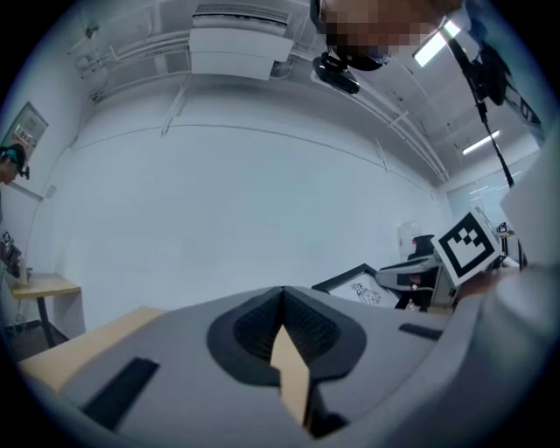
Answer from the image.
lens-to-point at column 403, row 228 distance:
112.7 cm.
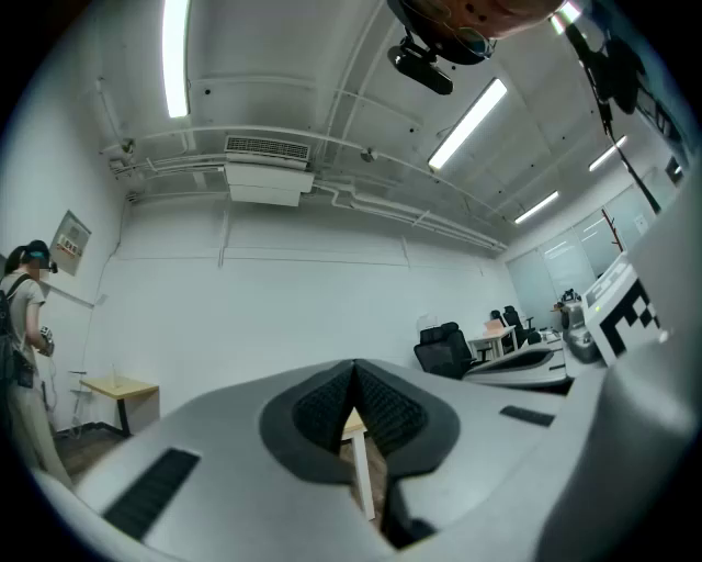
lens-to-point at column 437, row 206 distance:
276.0 cm.
